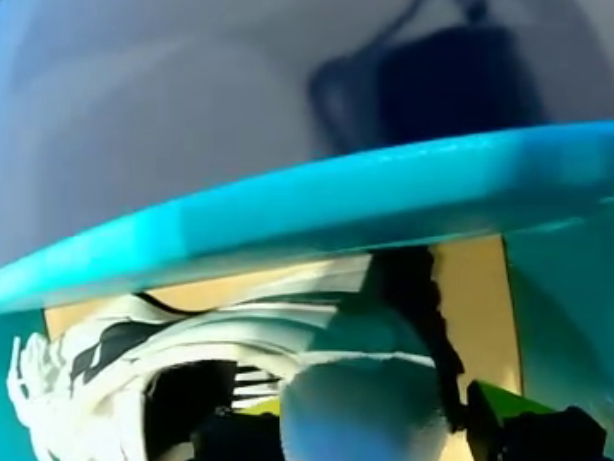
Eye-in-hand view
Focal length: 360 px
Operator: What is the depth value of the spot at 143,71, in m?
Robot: 0.234 m
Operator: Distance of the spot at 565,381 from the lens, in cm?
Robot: 9.1 cm
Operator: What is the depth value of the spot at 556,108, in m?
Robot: 0.152 m
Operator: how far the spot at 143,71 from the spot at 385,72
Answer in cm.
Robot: 17.8 cm
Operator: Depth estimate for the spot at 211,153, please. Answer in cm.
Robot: 20.9 cm
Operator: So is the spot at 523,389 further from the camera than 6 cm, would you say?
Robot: yes
